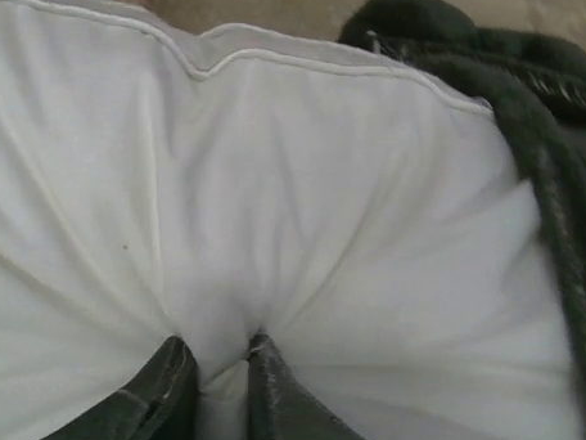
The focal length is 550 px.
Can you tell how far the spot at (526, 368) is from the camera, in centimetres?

16.0

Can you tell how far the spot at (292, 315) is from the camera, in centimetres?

15.4

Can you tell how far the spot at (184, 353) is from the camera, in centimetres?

12.2

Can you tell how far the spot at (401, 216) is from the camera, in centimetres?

16.9

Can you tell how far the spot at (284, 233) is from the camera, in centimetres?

15.7

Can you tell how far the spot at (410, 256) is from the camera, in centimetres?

16.5

